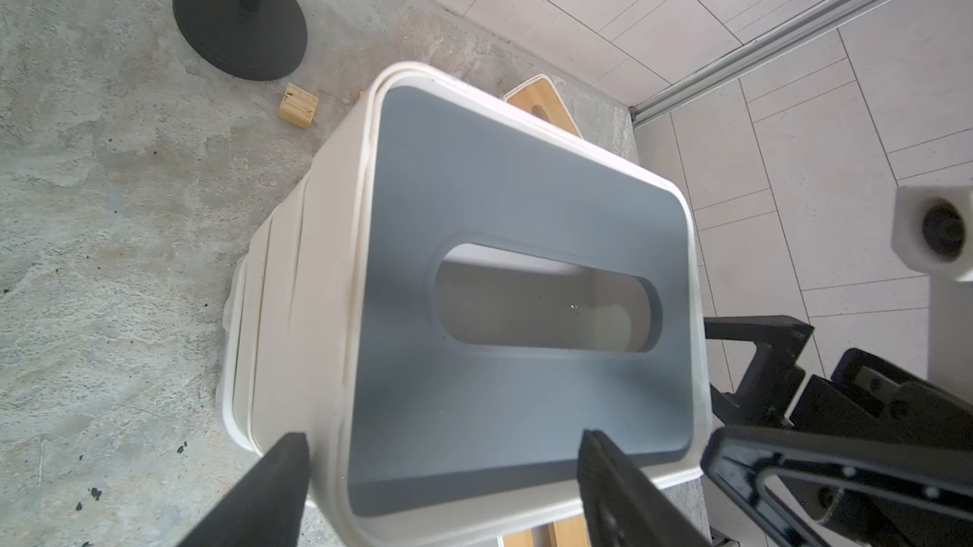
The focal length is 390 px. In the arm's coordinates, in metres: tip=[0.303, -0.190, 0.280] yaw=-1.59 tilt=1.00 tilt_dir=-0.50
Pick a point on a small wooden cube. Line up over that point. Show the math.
Small wooden cube: pixel (300, 102)
Going straight down, the gripper lands at: (417, 437)
Offset right in the image: about 0.004 m
Offset up in the image: about 0.243 m
Image right, in the arm's axes = (cos(yaw), sin(yaw)) = (cos(-1.59), sin(-1.59)) = (-0.019, -1.000)
Image up, in the arm's axes = (-sin(yaw), cos(yaw)) = (1.000, -0.019)
Move = offset right * image right + offset up * image up = 0.004 * (-0.019, -1.000) + 0.243 * (1.000, -0.019) = (0.243, -0.009) m
New position = tip + move = (0.303, -0.190) + (0.243, -0.009) = (0.546, -0.199) m
Length of the move = sqrt(0.243^2 + (-0.009)^2) = 0.243 m
Lined up before the move (within 0.02 m)? 0.243 >= 0.02, so no
